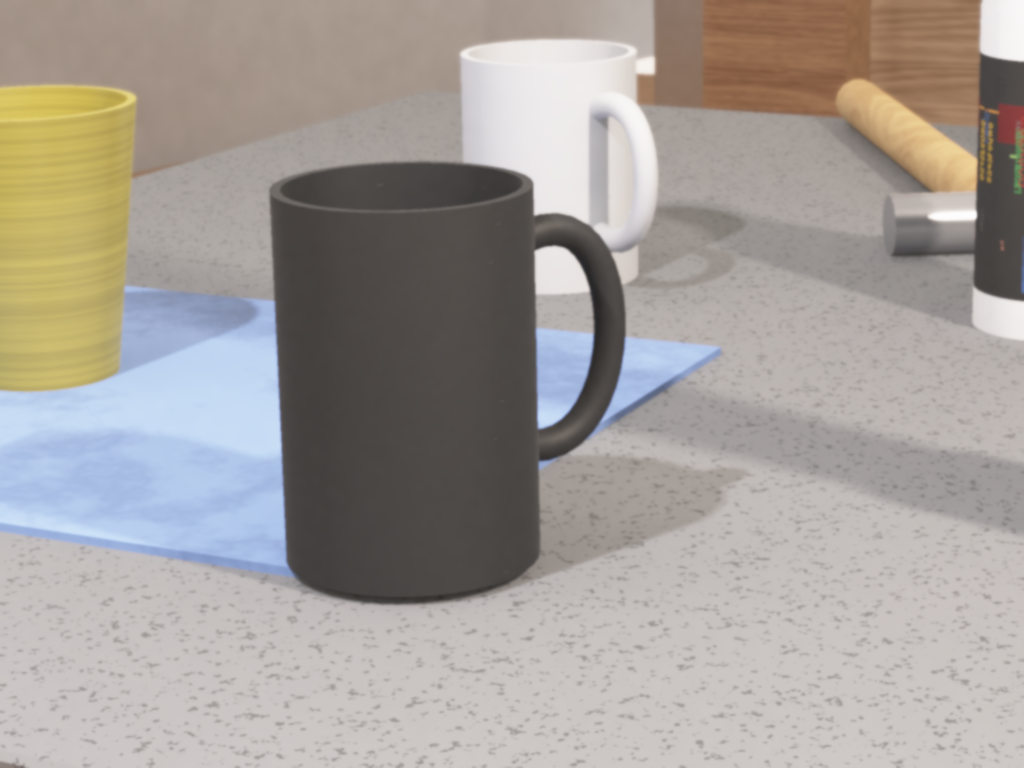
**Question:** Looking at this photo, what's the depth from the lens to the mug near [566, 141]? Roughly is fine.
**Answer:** 42 in

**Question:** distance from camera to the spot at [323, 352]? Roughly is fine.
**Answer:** 28 in

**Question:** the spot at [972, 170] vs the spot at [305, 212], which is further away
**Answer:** the spot at [972, 170]

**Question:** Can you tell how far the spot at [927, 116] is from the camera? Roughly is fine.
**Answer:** 127 in

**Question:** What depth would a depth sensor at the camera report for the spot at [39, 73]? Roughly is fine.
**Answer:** 178 in

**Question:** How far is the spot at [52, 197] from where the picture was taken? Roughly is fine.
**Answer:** 36 in

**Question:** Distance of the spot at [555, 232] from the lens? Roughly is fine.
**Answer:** 29 in

